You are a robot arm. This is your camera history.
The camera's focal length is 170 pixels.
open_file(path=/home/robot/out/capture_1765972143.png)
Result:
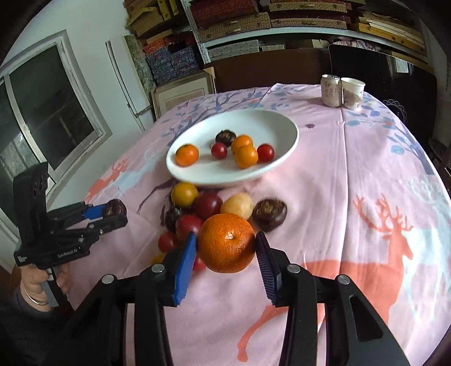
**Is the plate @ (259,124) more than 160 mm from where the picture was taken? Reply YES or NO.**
YES.

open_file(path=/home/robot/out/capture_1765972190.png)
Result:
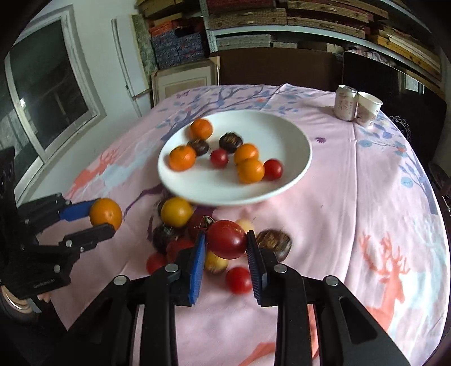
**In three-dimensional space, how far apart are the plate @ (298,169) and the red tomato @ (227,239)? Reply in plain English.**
Looks like 167 mm.

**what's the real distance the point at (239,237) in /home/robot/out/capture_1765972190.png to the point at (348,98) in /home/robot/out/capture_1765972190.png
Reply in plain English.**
It comes to 447 mm.

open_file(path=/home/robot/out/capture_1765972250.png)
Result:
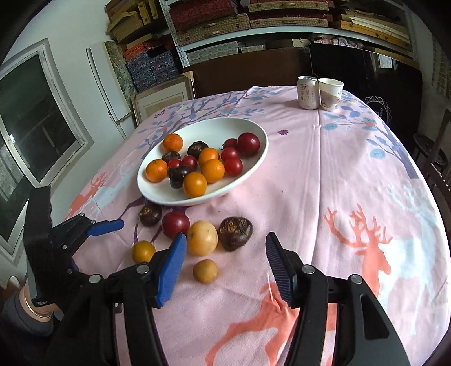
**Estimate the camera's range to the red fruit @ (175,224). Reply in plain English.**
Approximately 212 mm.

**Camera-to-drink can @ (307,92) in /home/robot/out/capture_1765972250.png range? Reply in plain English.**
Depth: 370 mm.

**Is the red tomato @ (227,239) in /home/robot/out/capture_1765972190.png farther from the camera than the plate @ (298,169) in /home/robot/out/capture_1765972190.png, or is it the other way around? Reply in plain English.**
The plate is further.

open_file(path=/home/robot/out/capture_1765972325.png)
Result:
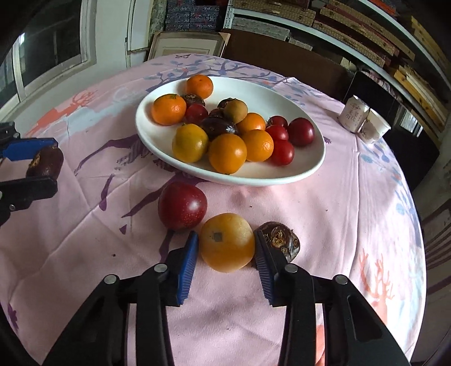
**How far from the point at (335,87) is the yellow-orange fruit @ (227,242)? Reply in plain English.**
They're about 1221 mm apart.

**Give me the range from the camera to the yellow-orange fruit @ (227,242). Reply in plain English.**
Around 109 mm.

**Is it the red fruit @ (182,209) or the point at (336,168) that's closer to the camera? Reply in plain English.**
Should be the red fruit @ (182,209).

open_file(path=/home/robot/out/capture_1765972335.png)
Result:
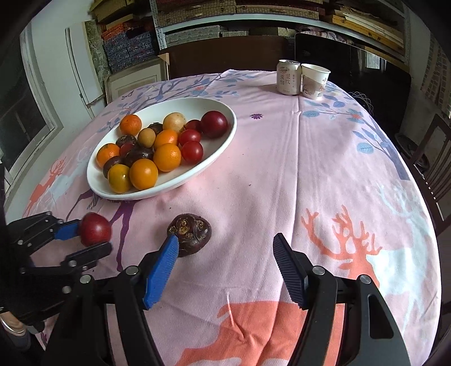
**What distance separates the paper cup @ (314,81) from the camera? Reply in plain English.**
About 310 mm.

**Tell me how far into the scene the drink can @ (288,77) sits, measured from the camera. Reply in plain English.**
Approximately 334 mm.

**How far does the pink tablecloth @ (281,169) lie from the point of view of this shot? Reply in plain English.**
That's 213 mm.

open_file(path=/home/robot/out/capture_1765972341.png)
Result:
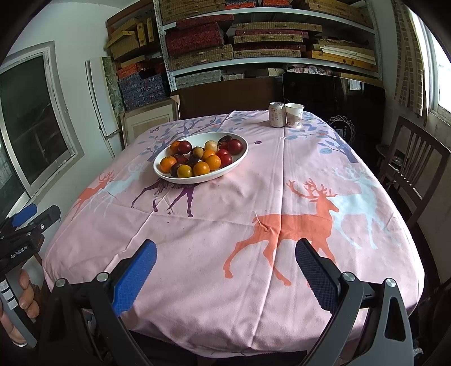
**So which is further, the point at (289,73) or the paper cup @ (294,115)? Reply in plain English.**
The point at (289,73) sits farther back.

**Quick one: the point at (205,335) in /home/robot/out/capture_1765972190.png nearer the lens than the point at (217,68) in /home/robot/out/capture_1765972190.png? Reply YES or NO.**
YES.

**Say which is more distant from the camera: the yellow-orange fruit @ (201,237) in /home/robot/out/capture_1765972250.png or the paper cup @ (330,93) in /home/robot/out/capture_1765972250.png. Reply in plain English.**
The paper cup is more distant.

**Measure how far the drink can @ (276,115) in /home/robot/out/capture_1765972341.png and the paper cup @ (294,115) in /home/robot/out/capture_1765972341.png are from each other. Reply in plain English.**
roughly 68 mm

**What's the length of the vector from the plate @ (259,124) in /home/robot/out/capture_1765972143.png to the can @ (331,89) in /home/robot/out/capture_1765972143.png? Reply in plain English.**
Close to 247 mm.

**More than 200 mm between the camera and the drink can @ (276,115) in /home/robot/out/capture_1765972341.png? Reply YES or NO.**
YES.

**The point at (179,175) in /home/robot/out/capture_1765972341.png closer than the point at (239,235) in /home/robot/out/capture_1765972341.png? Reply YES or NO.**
NO.

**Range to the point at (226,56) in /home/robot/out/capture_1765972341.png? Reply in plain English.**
The depth is 1044 mm.

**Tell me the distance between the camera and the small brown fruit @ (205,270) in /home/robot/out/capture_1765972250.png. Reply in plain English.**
It's roughly 172 mm from the lens.

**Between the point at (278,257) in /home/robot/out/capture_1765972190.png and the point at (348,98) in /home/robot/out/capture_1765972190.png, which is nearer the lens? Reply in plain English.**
The point at (278,257) in /home/robot/out/capture_1765972190.png sits closer.

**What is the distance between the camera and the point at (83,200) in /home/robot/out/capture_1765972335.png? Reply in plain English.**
Depth: 218 mm.

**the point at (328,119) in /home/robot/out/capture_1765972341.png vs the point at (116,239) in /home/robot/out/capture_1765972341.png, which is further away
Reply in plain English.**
The point at (328,119) in /home/robot/out/capture_1765972341.png is farther.

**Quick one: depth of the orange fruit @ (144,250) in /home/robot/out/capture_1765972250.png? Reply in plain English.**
The camera is 197 mm from the orange fruit @ (144,250) in /home/robot/out/capture_1765972250.png.

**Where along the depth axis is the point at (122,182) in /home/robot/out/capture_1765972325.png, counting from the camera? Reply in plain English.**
The point at (122,182) in /home/robot/out/capture_1765972325.png sits about 156 mm away.

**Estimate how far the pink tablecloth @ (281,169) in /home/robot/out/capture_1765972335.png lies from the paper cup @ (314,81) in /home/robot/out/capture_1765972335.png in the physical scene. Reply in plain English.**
About 284 mm.

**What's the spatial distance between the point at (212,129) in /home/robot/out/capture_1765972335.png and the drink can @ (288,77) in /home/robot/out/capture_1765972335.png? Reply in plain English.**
My estimate is 272 mm.

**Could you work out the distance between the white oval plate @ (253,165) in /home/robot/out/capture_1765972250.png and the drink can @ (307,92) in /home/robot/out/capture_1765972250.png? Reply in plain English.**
Estimated: 317 mm.

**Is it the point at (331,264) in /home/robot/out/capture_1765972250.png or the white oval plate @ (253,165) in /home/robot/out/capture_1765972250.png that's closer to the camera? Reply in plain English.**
The point at (331,264) in /home/robot/out/capture_1765972250.png, I think.

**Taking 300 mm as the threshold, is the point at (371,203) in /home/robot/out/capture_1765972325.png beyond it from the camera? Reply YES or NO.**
NO.

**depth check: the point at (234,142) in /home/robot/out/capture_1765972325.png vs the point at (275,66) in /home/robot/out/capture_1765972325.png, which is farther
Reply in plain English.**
The point at (275,66) in /home/robot/out/capture_1765972325.png is further away.

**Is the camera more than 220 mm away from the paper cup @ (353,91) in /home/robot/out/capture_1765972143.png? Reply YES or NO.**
YES.

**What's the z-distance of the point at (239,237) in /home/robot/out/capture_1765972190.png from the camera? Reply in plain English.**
Estimated at 112 mm.

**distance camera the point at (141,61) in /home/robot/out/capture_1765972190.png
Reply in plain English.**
Approximately 1073 mm.

